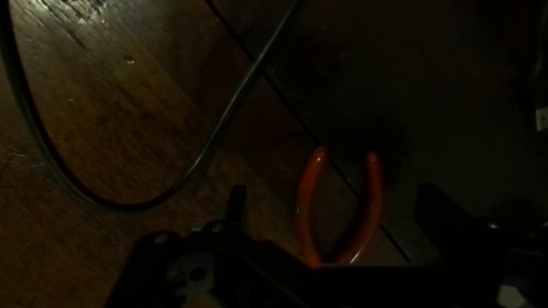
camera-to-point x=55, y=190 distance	181 millimeters.
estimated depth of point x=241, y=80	159 millimeters.
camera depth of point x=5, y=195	183 millimeters.
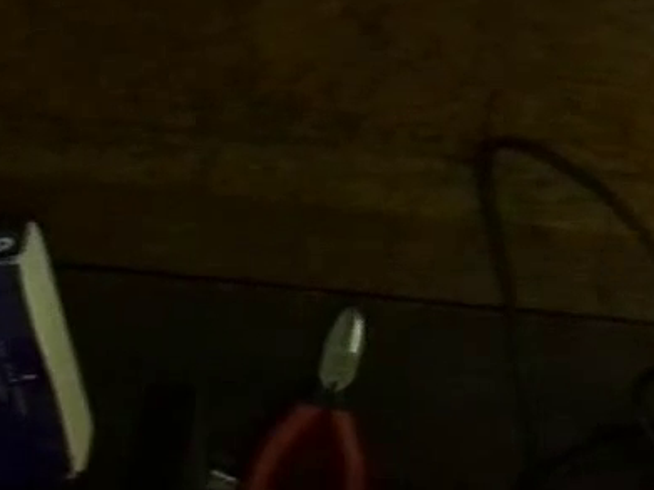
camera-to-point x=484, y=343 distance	509 millimeters.
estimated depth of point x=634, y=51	447 millimeters.
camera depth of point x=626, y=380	515 millimeters.
